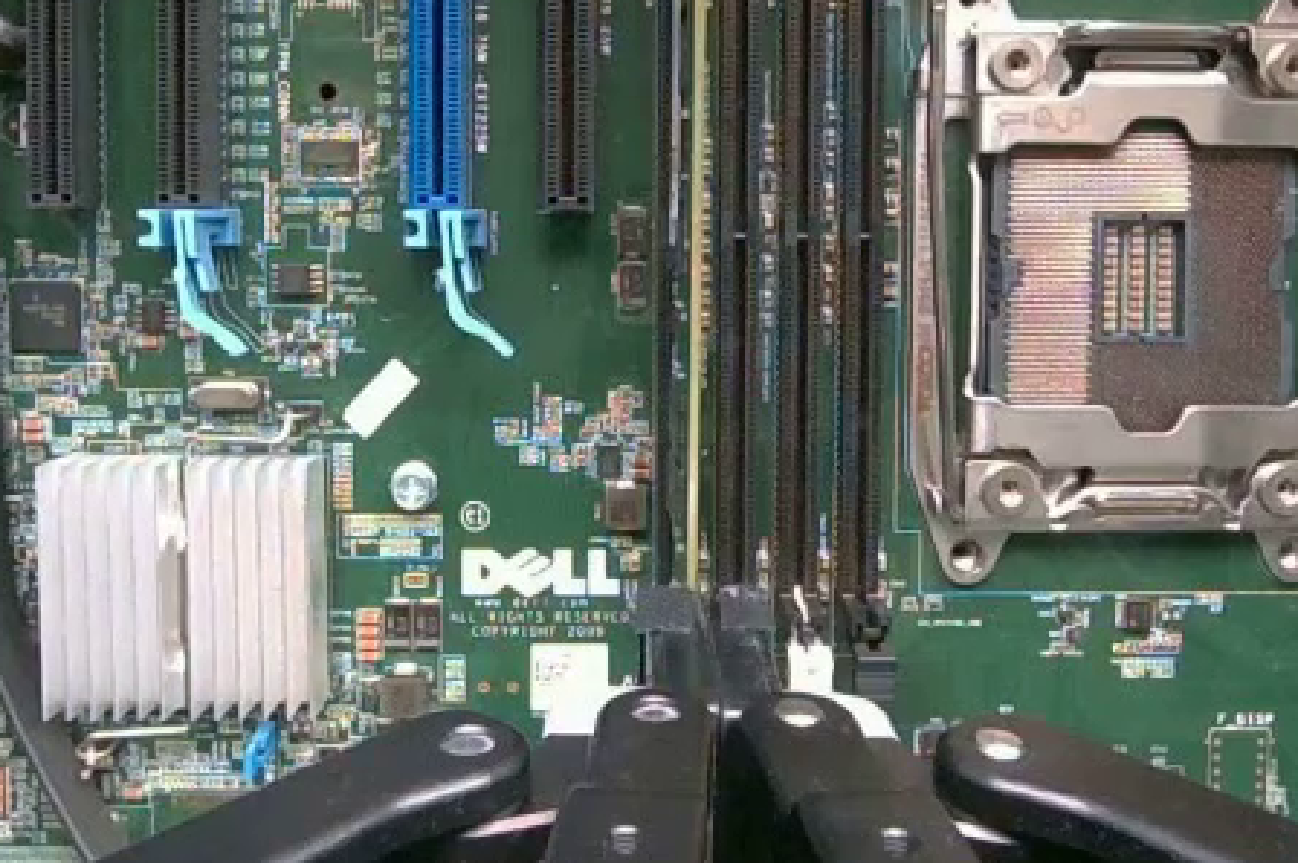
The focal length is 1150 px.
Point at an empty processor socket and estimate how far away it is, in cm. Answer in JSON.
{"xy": [1140, 273], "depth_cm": 18.9}
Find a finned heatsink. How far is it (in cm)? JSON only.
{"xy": [178, 580], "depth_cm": 18.3}
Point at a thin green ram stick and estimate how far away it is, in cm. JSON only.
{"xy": [702, 143], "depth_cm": 18.5}
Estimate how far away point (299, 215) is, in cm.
18.9
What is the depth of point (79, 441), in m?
0.190
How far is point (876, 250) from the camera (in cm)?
18.8
